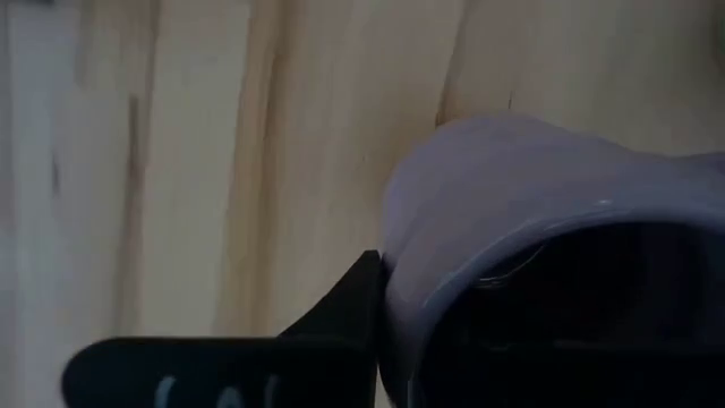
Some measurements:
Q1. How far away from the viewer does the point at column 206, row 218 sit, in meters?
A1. Approximately 0.190 meters.

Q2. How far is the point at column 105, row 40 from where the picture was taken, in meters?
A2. Its depth is about 0.172 meters.

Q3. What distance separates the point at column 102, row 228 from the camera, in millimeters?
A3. Estimated at 194 millimeters.

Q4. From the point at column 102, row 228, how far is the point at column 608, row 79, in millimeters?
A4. ~263 millimeters

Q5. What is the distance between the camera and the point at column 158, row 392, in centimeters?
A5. The camera is 3.5 centimeters from the point at column 158, row 392.

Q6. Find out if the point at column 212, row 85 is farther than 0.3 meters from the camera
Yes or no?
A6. no

